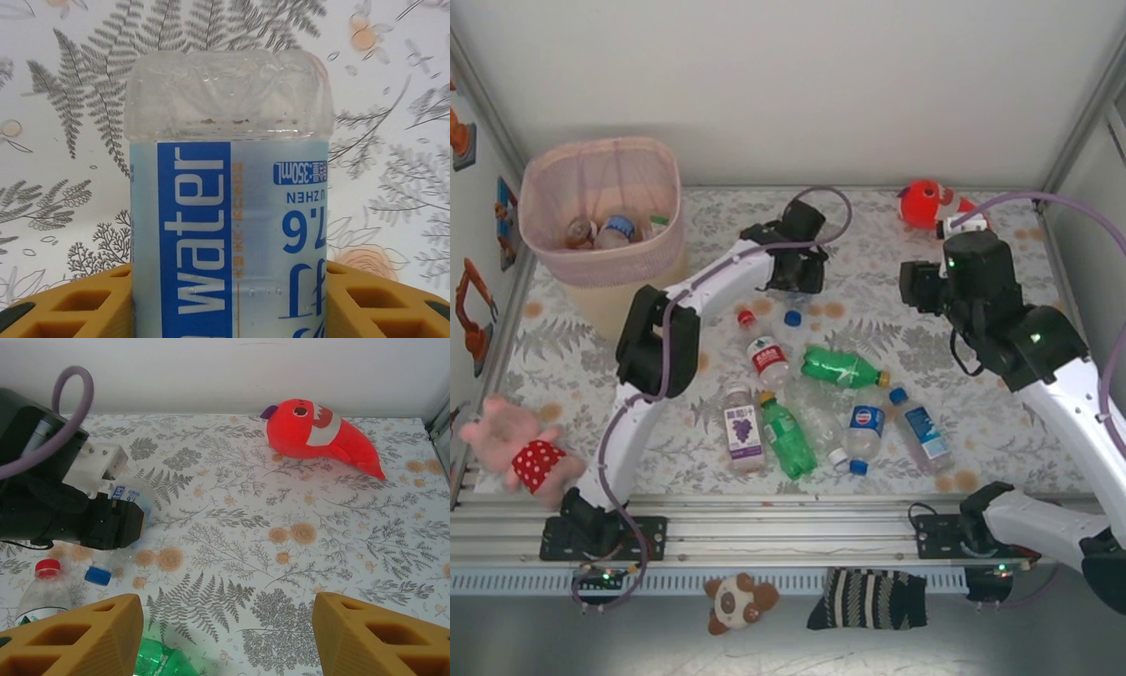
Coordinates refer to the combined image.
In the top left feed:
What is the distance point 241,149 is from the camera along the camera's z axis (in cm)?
6.1

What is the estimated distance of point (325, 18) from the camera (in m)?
0.144

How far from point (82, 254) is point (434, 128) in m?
0.193

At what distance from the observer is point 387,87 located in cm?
14.7

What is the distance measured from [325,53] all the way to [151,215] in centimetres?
12.8

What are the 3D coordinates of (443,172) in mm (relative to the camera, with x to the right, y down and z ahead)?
(120, 2, 149)

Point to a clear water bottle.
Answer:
[228, 183]

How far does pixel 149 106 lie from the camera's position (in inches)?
2.72

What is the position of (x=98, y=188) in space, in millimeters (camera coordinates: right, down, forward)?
(-59, 9, 131)

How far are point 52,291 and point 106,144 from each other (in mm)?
77

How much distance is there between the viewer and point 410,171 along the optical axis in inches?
5.80

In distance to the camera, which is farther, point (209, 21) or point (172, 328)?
point (209, 21)

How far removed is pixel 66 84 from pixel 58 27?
2.7 centimetres

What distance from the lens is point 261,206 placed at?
6.1cm

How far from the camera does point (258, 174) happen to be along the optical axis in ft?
0.199

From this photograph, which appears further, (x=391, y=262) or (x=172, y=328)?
(x=391, y=262)

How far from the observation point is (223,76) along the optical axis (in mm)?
69
